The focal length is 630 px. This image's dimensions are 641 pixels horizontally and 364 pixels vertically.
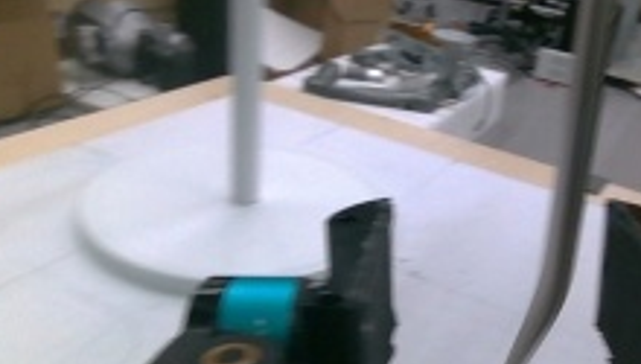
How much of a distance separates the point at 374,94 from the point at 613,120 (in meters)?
1.40

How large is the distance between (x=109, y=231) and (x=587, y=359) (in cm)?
29.4

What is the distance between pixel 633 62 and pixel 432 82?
208.4 centimetres

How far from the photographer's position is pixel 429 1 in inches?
178.45

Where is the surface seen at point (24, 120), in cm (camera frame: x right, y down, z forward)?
(-93.4, -19.1, 226.0)

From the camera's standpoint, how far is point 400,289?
0.39 meters

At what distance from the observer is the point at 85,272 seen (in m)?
0.39

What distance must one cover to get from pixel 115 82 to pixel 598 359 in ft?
8.07

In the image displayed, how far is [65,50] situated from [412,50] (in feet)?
4.29

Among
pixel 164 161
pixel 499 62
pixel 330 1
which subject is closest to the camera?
pixel 164 161

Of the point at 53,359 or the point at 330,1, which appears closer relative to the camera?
the point at 53,359

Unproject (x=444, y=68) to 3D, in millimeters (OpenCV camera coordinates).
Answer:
(470, -428, 2370)

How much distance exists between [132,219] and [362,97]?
176.4 centimetres

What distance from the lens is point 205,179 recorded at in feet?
1.60

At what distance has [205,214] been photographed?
43.9 centimetres

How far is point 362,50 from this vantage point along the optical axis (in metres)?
2.56

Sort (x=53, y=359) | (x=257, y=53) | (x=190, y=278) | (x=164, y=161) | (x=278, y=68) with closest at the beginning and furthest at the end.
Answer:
(x=53, y=359), (x=190, y=278), (x=257, y=53), (x=164, y=161), (x=278, y=68)

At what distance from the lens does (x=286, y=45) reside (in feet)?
8.67

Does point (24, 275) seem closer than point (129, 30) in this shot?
Yes

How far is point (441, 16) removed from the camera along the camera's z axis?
4332 mm

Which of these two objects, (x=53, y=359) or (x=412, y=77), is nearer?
(x=53, y=359)

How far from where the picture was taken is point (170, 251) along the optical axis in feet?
1.29

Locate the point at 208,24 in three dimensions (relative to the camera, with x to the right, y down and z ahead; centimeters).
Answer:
(-25.1, -36.4, 157.4)
